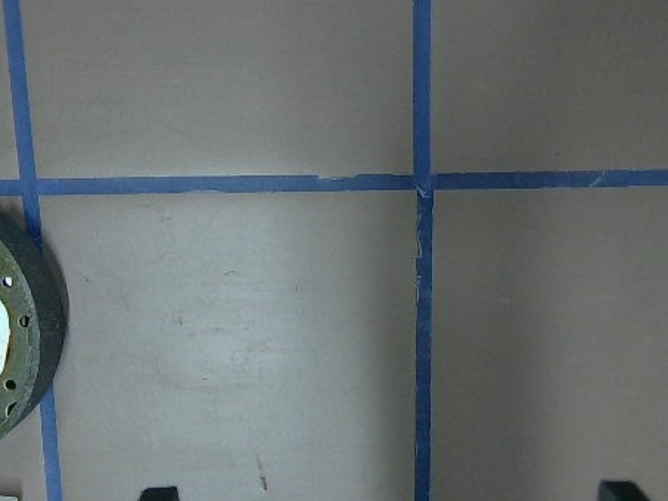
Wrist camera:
1. Determine whether the spot at (x=342, y=476) is positioned at a distance of less than 0.75 m from the camera. Reply YES or NO.
YES
2. What depth would a depth sensor at the camera report for the spot at (x=62, y=333)? Roughly is fine. Reply in plain English.
The spot at (x=62, y=333) has a depth from the camera of 0.43 m.
3. Distance of the spot at (x=577, y=156) from the lens? Roughly is fine. Reply in plain English.
Measured from the camera, the spot at (x=577, y=156) is 0.41 m away.
4. Camera-to-spot at (x=341, y=473) range? Roughly is fine. Reply in plain English.
In this image, the depth of the spot at (x=341, y=473) is roughly 0.44 m.
5. Find the depth of the spot at (x=353, y=78). Roughly is fine. Reply in plain English.
The z-distance from the camera to the spot at (x=353, y=78) is 0.40 m.
